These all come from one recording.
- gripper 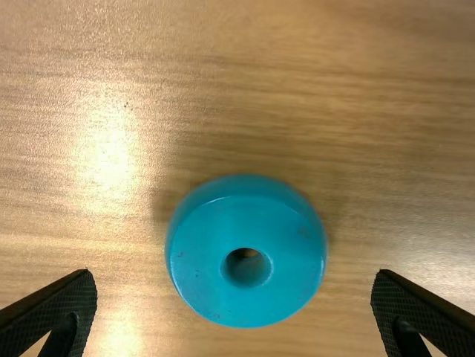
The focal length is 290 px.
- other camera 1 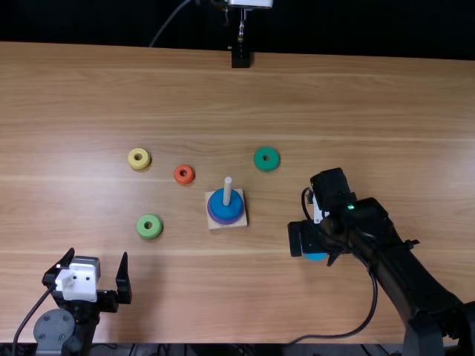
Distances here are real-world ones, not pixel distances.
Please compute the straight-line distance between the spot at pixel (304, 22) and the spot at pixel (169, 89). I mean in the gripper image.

Approximately 5.1 cm.

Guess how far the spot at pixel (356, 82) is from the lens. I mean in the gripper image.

I'd say 10.0 cm.

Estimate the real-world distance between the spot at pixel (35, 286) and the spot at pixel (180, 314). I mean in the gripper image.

approx 7.1 cm

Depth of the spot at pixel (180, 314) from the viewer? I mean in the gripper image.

Close to 13.9 cm.

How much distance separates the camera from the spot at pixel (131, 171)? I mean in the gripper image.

Its depth is about 11.5 cm.

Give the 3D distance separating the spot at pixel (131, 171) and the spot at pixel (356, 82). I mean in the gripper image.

It's about 9.0 cm.

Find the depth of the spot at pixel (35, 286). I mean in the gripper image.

The camera is 13.6 cm from the spot at pixel (35, 286).

